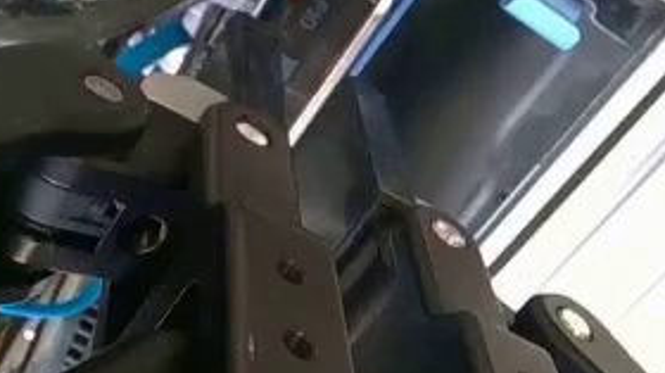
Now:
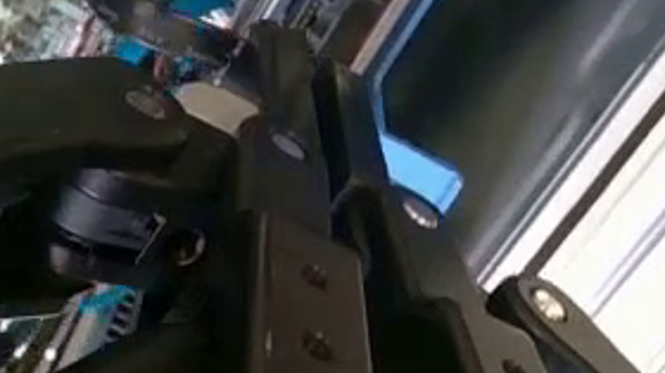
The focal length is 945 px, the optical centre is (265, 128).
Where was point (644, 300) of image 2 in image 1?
[587, 277]
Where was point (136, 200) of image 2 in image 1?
moved
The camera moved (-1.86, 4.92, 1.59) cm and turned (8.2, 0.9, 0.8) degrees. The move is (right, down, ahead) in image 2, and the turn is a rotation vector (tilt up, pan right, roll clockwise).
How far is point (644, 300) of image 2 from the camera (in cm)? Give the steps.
In image 1: (587, 277)
Lens distortion: small
Corrected for the turn = (587, 277) rotated by (-8.2, -0.9, -0.8) degrees = (584, 414)
Parallax in y = 414 - 300 = 114 px
Pixels from centre = 414 - 128 = 286 px
Depth = (focal length * move down - pixels from centre * move ahead) / parallax = (945 * 4.92 - 286 * 1.59) / 114 = (4649.4 - 454.74) / 114 = 4194.66 / 114 = 36.8 cm
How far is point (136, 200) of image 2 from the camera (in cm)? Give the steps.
In image 1: it moved, so can't triangulate
Depth ≈ 10.7 cm
